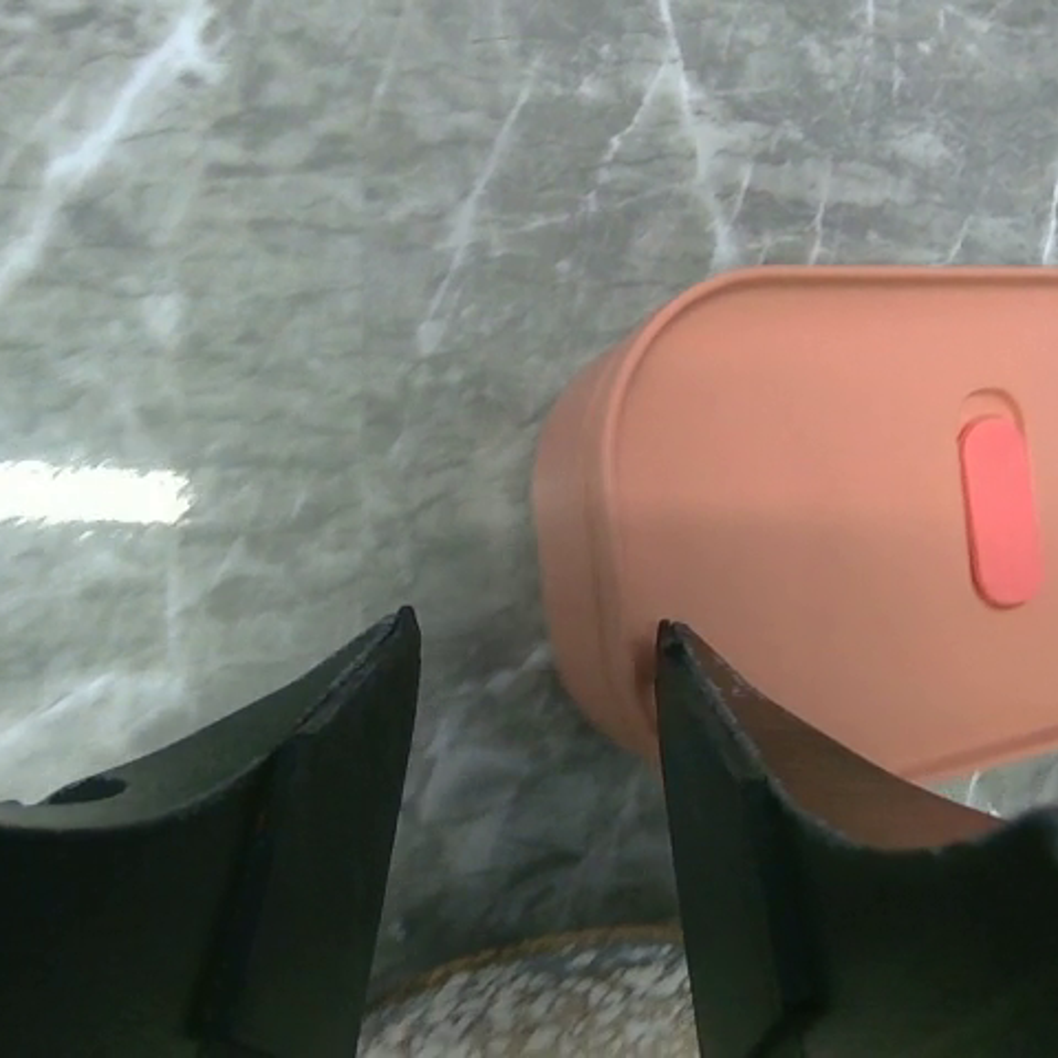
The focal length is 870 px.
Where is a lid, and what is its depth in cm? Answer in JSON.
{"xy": [909, 486], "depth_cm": 17.3}
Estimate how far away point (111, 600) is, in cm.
16.7
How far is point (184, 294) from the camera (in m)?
0.174
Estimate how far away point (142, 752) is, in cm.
16.8
